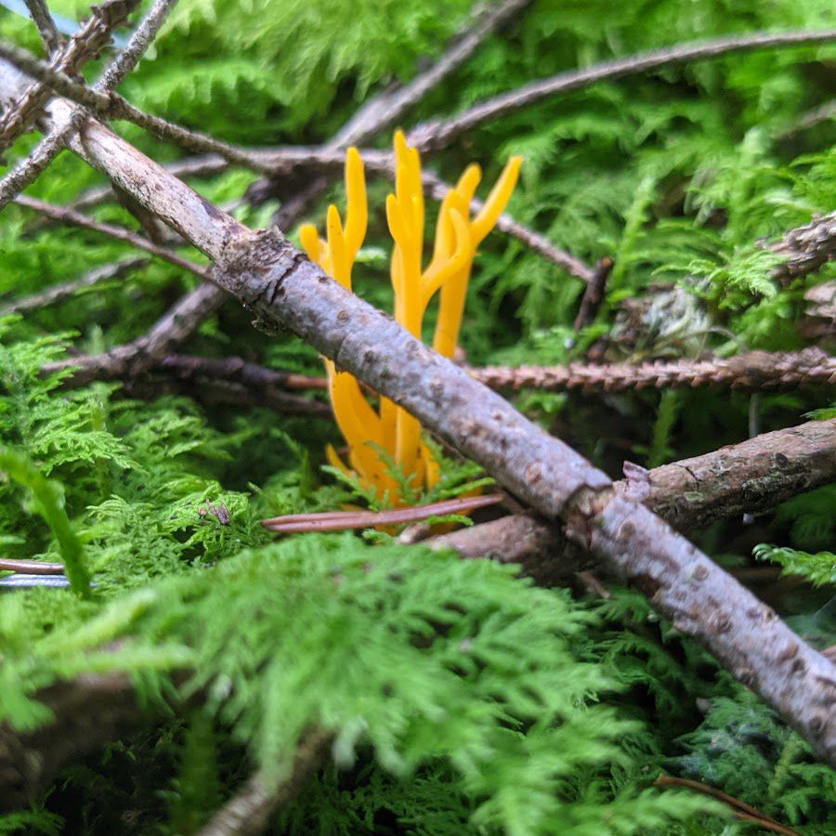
### Work out how long the orange-yellow mushroom at pixel [409, 301] is.
51 mm

### What would the thin twig at pixel [374, 515] measure tip to tip?
31 mm

